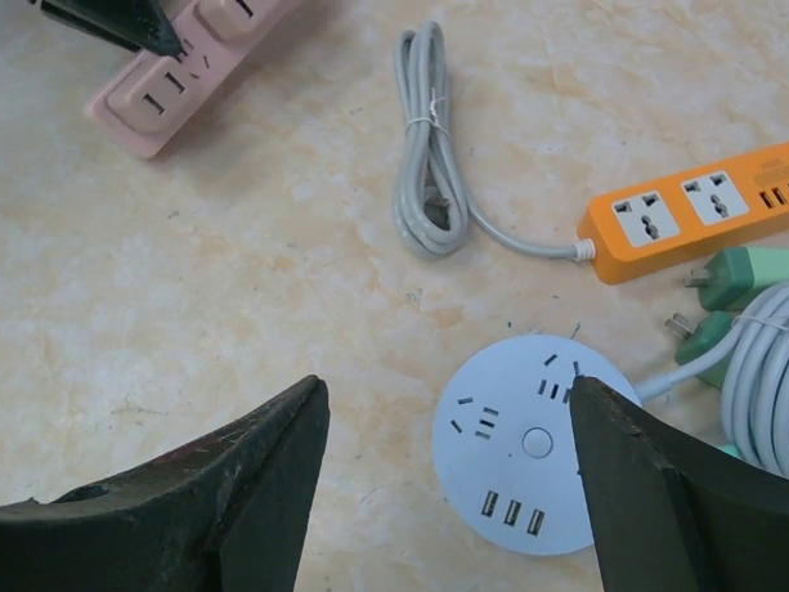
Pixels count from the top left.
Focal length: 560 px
To get the pink power strip over to the round blue-white socket, would it have to go right or left in the image?
right
Starting at the round blue-white socket in the picture, would you move down or up to reach the pink power strip?
up
